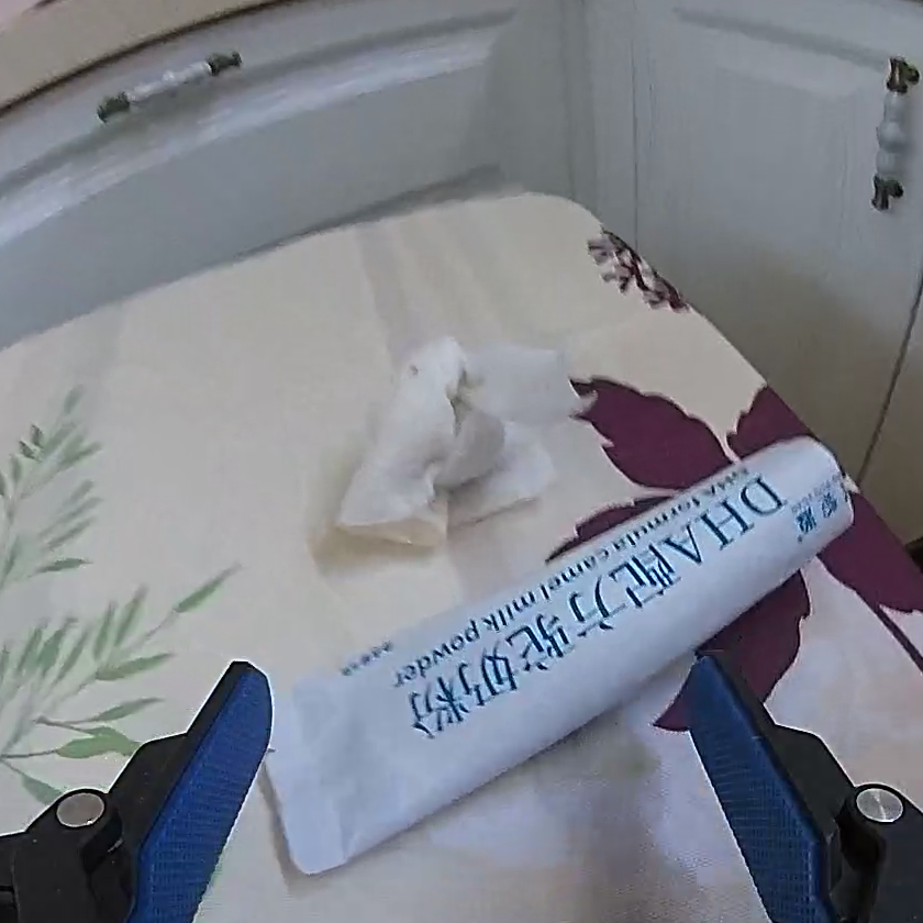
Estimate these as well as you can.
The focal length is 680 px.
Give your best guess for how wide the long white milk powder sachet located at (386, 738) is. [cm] About 3.1 cm.
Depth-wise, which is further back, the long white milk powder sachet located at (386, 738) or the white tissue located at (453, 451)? The white tissue.
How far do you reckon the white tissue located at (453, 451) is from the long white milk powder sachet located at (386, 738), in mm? About 72 mm.
